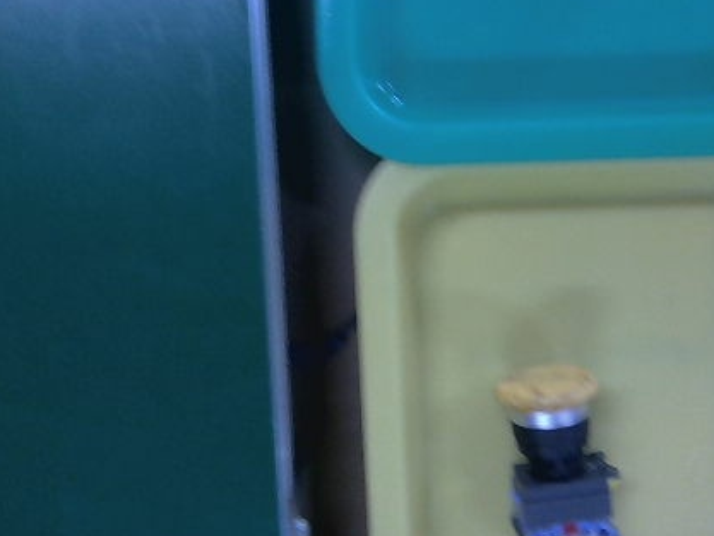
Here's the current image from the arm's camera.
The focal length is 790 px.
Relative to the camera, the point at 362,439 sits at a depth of 31.8 centimeters.
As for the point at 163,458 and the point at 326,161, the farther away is the point at 326,161.
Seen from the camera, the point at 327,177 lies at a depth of 31.0 centimeters.
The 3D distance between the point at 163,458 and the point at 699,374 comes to 20.5 centimeters.
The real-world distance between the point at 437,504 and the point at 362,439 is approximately 4.0 centimeters.
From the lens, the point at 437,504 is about 31.7 centimeters away.
